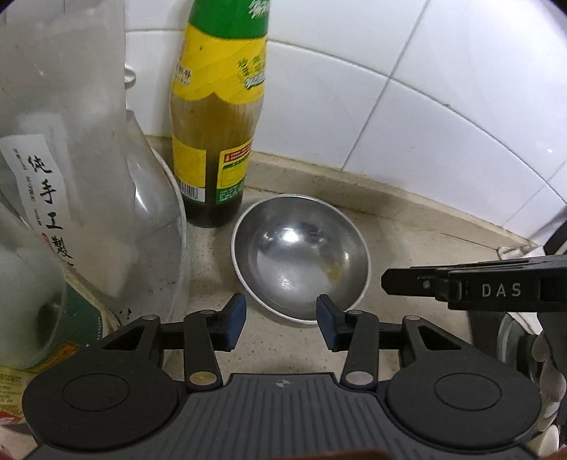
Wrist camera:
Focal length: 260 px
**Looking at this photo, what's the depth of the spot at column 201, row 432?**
0.041 m

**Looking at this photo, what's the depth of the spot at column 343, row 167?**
0.286 m

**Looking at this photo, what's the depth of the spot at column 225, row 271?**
0.234 m

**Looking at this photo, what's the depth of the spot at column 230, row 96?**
0.141 m

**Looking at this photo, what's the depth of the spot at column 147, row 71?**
0.187 m

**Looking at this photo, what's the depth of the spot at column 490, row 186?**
0.280 m

